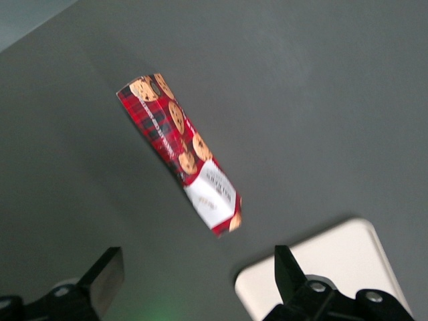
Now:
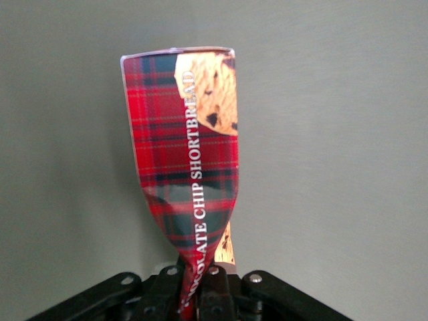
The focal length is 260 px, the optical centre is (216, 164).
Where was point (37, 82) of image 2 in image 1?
[94, 110]
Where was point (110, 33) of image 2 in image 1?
[117, 72]
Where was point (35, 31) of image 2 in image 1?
[84, 87]
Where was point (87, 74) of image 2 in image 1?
[115, 96]
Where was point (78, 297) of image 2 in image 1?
on the gripper
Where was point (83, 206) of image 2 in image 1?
[139, 164]
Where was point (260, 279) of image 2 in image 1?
on the gripper
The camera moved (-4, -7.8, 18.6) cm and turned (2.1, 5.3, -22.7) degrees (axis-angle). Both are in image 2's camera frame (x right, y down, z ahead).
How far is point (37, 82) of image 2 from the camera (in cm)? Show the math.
In image 1: (94, 110)
Lens distortion: small
Without the rotation = (94, 110) rotated by (-2.1, -5.3, 22.7) degrees = (95, 68)
Parallax in x = 95 - 37 = 58 px
Pixels from centre = 95 - 216 = -121 px
Depth = (focal length * move right - pixels from centre * move ahead) / parallax = (260 * (-4) - (-121) * 18.6) / 58 = (-1040 - (-2250.6)) / 58 = 1210.6 / 58 = 20.9 cm
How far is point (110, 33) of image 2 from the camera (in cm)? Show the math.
In image 1: (117, 72)
Lens distortion: small
Without the rotation = (117, 72) rotated by (-2.1, -5.3, 22.7) degrees = (134, 43)
Parallax in x = 134 - 110 = 24 px
Pixels from centre = 134 - 216 = -82 px
Depth = (focal length * move right - pixels from centre * move ahead) / parallax = (260 * (-4) - (-82) * 18.6) / 24 = (-1040 - (-1525.2)) / 24 = 485.2 / 24 = 20.2 cm
